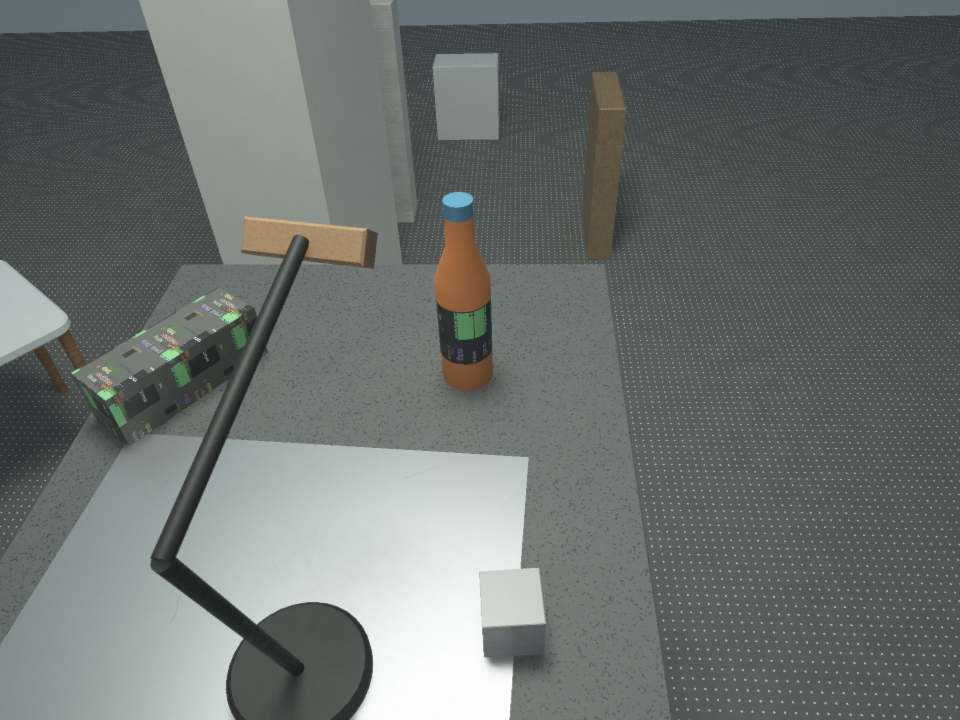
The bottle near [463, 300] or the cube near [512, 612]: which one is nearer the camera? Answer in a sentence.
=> Checking the bottle near [463, 300] against the cube near [512, 612], the one with less depth is the cube.
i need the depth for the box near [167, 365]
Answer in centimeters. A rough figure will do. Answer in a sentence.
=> Judging by eye, the box near [167, 365] is 79 centimetres from the camera.
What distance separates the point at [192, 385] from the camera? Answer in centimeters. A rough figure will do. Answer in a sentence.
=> In camera coordinates, the point at [192, 385] has a depth of 83 centimetres.
